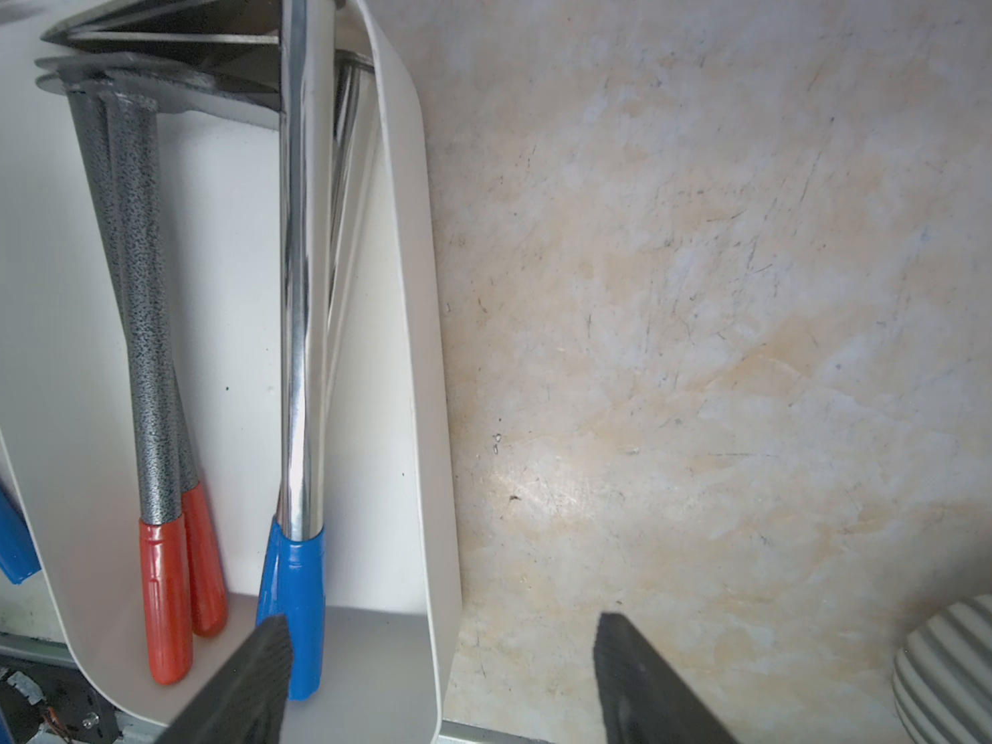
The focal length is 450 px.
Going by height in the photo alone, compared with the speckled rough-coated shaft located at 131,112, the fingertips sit lower.
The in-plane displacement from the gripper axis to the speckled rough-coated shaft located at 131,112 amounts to 161 millimetres to the left and 91 millimetres up.
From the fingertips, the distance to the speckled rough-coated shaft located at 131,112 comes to 266 millimetres.
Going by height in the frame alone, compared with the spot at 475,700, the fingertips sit higher.
